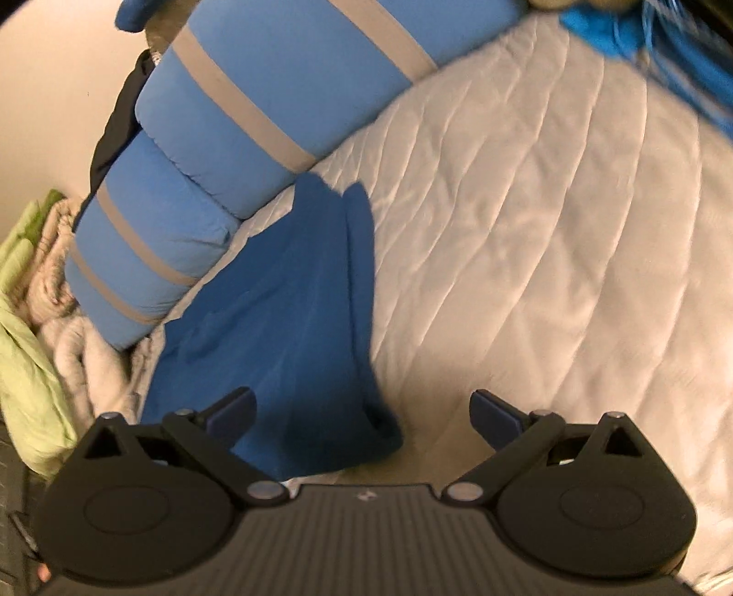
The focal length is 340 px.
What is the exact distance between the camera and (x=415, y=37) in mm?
298

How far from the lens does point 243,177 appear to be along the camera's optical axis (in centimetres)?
46.3

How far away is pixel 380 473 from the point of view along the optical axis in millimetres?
189

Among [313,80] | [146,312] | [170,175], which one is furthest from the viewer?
[146,312]

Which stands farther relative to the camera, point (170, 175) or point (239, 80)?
point (170, 175)

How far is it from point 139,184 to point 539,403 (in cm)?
66.2

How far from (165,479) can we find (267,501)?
0.02 m

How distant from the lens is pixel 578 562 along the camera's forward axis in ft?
0.11

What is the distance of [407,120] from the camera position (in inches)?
12.26

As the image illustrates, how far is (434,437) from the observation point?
0.581ft

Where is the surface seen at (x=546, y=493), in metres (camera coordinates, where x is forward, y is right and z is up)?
(0.050, 0.034, -0.034)

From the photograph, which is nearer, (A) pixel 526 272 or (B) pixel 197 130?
(A) pixel 526 272

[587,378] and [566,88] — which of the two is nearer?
[587,378]

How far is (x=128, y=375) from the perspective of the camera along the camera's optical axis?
74.8 centimetres

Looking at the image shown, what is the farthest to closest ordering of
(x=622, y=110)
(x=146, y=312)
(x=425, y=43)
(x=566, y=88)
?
(x=146, y=312), (x=425, y=43), (x=566, y=88), (x=622, y=110)

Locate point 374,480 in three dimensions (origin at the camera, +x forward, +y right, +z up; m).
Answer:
(0.189, 0.006, -0.103)

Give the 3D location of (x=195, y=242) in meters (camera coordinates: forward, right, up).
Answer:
(0.547, -0.303, 0.121)

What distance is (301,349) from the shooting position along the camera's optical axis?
25.2 cm

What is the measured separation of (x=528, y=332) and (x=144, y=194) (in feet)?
2.06

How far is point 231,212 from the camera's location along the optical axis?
0.53 m

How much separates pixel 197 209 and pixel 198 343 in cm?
23.8

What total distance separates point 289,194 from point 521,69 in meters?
0.35
